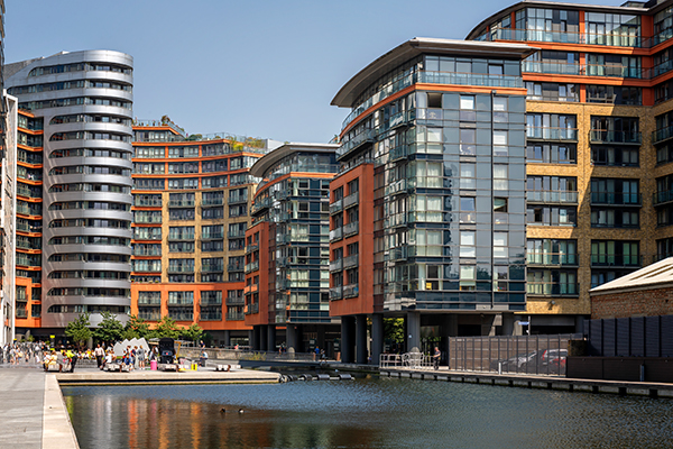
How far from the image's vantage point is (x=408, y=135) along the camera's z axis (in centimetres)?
7719

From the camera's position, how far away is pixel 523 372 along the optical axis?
2333 inches

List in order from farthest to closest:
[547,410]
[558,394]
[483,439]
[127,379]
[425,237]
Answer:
[425,237] → [127,379] → [558,394] → [547,410] → [483,439]

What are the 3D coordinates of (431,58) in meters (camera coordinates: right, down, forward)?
(8.23, -14.36, 77.69)

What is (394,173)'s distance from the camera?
79812mm

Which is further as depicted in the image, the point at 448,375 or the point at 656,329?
the point at 448,375

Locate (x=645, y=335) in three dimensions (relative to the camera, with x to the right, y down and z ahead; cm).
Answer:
(1582, 566, 4581)

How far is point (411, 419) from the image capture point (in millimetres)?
31281

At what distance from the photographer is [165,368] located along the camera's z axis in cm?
5938

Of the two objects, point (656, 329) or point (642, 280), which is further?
point (642, 280)

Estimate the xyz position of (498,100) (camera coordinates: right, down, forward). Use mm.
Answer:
(14082, -10769, 77750)

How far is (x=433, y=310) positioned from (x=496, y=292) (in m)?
5.80

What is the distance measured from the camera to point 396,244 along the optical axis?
78562 millimetres

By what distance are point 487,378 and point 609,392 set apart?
12420 millimetres

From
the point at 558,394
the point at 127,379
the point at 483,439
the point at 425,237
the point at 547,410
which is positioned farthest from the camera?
the point at 425,237

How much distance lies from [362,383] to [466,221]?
79.3 ft

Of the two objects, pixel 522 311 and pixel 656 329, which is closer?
pixel 656 329

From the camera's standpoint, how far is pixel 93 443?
23.7m

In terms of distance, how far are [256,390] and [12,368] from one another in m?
27.7

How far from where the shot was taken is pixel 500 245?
76.8 metres

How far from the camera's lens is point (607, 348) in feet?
162

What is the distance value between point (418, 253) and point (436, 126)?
11062 mm

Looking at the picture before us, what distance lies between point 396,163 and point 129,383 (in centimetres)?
3531
